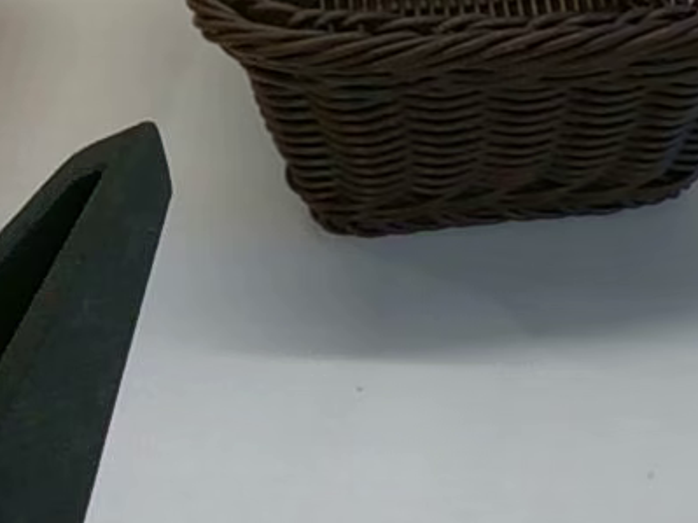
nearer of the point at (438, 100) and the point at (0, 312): the point at (0, 312)
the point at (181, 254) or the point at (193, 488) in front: the point at (193, 488)
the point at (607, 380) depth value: 33 centimeters
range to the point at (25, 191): 41 centimeters
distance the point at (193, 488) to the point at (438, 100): 13 centimeters
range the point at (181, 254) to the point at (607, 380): 14 centimeters
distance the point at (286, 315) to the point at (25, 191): 11 centimeters
